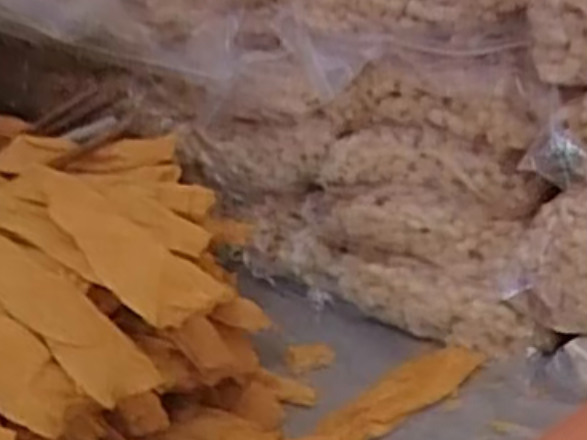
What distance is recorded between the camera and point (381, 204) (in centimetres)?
138.8

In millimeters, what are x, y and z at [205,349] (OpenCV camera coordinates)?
(-115, 171, 1203)

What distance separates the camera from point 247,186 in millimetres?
1583

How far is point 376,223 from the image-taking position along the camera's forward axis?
4.579 ft

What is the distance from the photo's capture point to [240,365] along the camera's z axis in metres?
1.247

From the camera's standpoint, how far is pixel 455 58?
50.54 inches

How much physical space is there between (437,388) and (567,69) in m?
0.454

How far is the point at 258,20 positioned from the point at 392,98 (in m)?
0.268

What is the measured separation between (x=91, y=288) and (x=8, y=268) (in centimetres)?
10.1

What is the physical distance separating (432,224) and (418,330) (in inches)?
6.31

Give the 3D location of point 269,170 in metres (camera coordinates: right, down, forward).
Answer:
(-0.038, -0.080, 1.523)

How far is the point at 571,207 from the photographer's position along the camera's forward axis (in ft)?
3.775

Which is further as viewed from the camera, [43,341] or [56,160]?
[56,160]

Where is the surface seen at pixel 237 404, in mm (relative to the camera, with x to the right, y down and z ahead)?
(-75, 248, 1223)

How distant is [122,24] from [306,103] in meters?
0.339

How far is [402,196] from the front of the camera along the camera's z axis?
137.5cm

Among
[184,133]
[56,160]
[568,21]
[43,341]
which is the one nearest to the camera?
[43,341]

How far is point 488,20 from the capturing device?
123.4cm

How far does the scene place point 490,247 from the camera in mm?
1289

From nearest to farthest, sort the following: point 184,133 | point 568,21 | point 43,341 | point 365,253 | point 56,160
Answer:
point 43,341, point 568,21, point 56,160, point 365,253, point 184,133

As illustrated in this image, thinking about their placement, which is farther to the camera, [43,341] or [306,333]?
[306,333]

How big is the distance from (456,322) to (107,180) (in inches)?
20.53

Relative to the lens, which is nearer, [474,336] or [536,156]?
[536,156]
